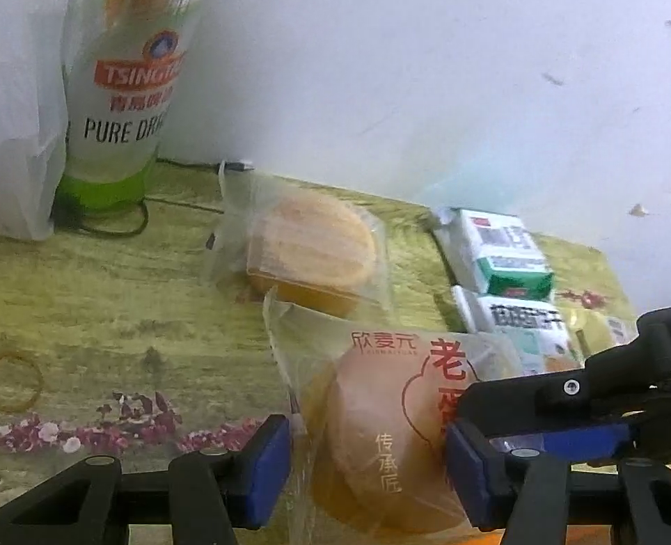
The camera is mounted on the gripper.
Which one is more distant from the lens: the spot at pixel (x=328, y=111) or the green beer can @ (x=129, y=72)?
The spot at pixel (x=328, y=111) is further away.

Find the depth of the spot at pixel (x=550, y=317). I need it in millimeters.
Somewhere near 345 millimeters.

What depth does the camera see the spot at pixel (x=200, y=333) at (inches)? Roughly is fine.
The camera is 10 inches from the spot at pixel (x=200, y=333).

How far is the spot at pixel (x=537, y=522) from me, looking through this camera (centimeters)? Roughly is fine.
I'd estimate 7 centimeters.

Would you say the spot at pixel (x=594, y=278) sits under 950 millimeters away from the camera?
Yes

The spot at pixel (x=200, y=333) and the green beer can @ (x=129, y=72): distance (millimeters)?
Looks like 133 millimeters.

